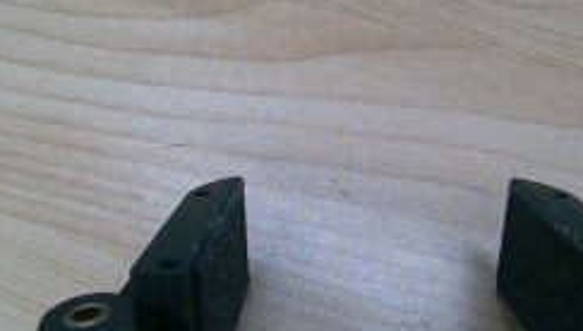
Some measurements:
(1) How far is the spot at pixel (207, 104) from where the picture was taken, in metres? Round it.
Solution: 0.14 metres.
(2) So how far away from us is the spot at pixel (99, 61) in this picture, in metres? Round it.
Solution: 0.15 metres.
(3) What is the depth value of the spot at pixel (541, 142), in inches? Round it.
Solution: 5 inches.
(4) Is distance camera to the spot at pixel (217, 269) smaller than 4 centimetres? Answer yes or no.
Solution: No.
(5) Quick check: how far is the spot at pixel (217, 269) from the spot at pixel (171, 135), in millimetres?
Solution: 64 millimetres.
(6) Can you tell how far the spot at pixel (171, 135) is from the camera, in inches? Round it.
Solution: 5 inches.
